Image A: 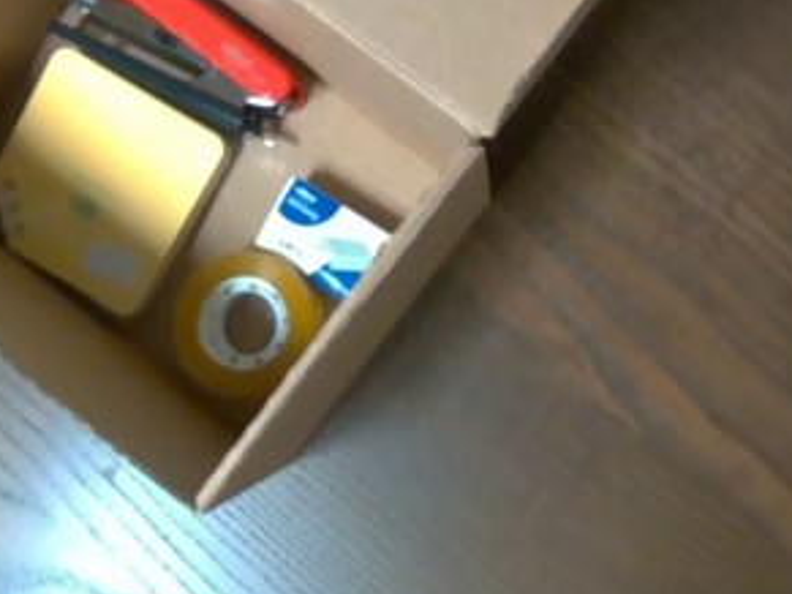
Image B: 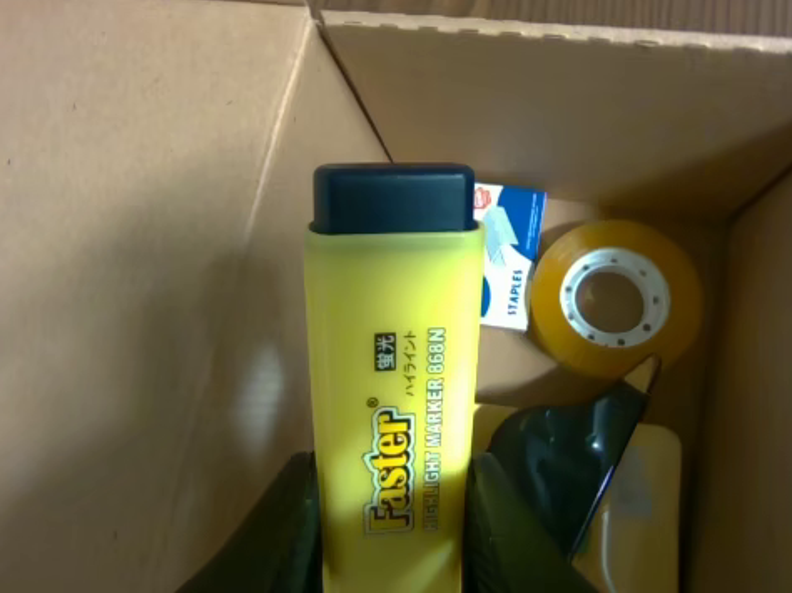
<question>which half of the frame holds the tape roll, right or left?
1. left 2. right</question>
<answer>2</answer>
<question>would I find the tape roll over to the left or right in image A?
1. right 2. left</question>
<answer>2</answer>
